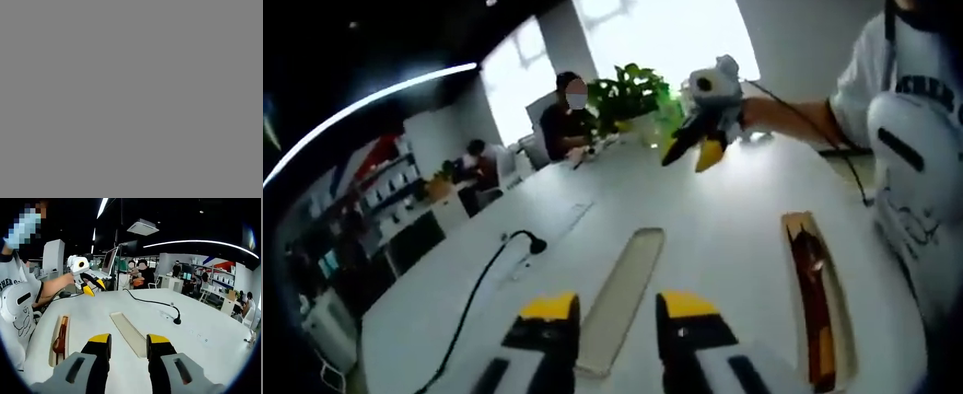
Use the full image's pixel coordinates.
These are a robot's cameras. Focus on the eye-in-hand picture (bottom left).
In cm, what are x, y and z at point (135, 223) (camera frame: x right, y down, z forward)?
(20.3, -244.6, 214.6)

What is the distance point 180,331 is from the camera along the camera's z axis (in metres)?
0.278

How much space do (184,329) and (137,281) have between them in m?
2.033

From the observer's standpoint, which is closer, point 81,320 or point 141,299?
point 81,320

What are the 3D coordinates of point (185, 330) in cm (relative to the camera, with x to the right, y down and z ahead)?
(23.1, 14.4, 27.7)

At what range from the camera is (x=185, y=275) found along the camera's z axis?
3.172m

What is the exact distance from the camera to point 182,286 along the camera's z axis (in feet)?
11.657

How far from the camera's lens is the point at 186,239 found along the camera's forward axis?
8.391 feet

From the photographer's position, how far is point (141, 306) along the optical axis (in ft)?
1.592

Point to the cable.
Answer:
(155, 302)

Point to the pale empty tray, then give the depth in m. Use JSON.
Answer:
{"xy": [130, 333], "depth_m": 0.270}

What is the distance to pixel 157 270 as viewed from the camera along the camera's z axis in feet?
17.098

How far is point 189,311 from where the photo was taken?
44.7 cm

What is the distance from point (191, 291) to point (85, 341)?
439.5 centimetres

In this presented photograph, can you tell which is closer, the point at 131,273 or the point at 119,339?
the point at 119,339

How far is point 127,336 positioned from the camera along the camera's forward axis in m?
0.250

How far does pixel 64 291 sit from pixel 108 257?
0.506 meters

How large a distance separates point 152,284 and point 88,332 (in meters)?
2.402

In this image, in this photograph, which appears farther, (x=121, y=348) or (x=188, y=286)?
(x=188, y=286)
